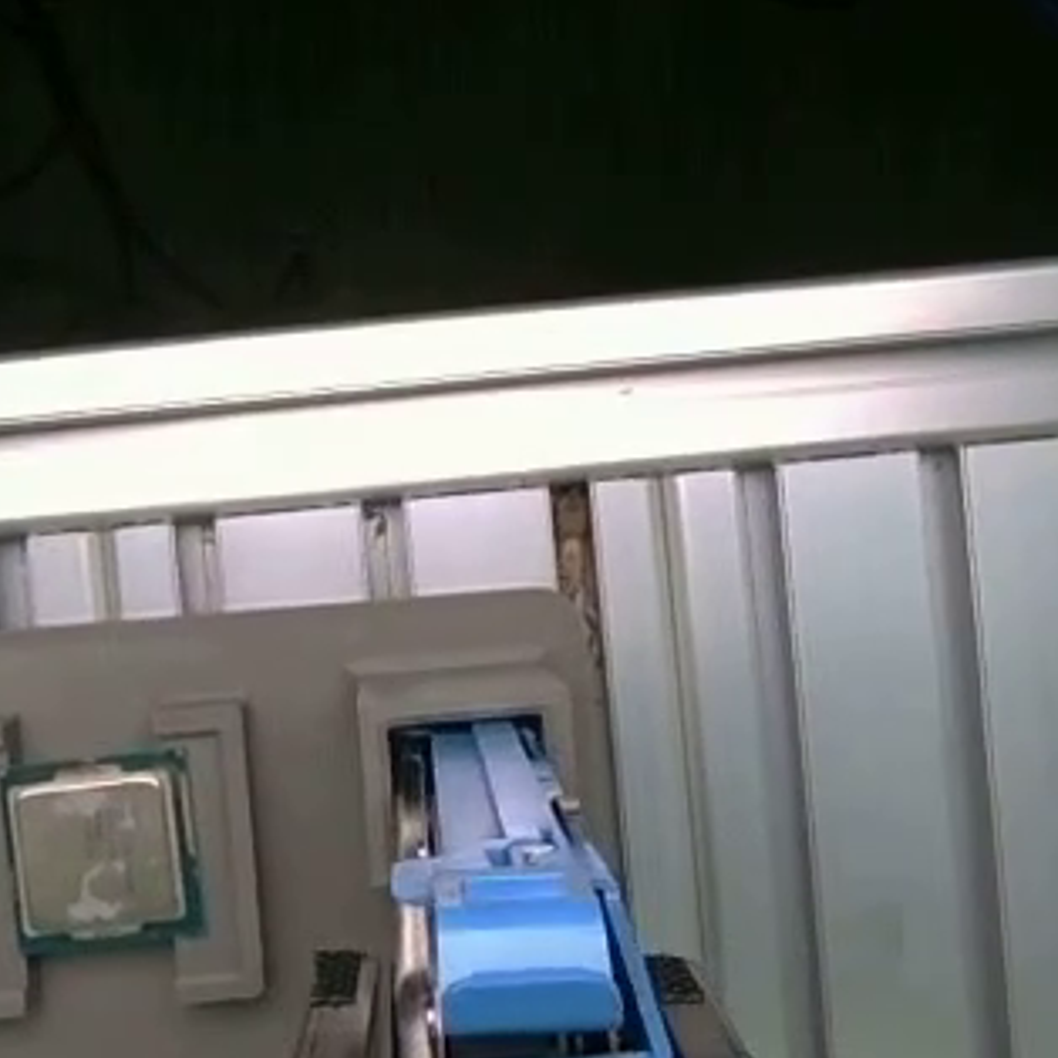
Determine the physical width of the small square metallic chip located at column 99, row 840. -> Around 0.035 m, I'd say.
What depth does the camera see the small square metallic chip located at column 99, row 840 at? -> Somewhere near 0.261 m.
